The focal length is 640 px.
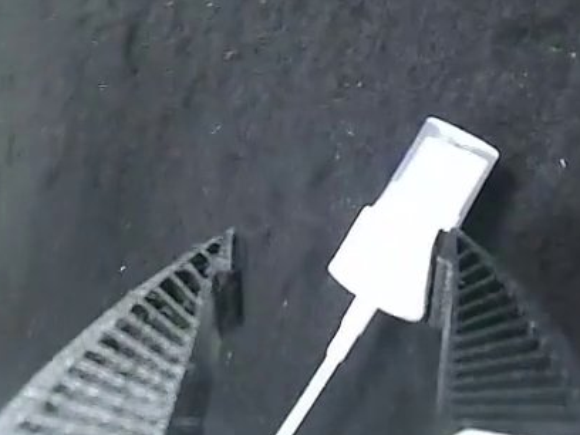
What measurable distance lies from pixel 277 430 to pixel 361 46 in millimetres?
104

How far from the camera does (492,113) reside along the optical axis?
0.487 ft

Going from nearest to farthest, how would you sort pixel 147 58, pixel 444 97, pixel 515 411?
1. pixel 515 411
2. pixel 444 97
3. pixel 147 58

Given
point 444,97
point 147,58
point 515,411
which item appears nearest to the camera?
point 515,411

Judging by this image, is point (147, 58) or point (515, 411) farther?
point (147, 58)

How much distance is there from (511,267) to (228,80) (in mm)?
94

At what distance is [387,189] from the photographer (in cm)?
15.1

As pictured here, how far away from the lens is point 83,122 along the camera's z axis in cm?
21.5

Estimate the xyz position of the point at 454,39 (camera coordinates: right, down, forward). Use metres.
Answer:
(0.040, -0.043, 0.153)

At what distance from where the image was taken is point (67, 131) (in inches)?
8.61

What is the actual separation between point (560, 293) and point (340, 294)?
0.053 metres

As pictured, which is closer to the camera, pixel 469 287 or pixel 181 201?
pixel 469 287

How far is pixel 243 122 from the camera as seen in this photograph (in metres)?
0.183

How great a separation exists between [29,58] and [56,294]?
85 millimetres

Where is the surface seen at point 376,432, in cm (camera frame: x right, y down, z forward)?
(2.1, 5.2, 16.2)

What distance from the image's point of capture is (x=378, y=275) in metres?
0.139

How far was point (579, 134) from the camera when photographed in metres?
0.139

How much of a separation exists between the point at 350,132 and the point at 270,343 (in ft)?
0.200

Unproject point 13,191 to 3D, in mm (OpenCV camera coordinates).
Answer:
(-99, -10, 232)

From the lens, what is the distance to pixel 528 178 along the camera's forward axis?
0.474 ft

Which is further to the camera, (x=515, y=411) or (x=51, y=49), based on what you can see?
(x=51, y=49)

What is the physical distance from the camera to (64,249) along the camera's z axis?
219 millimetres
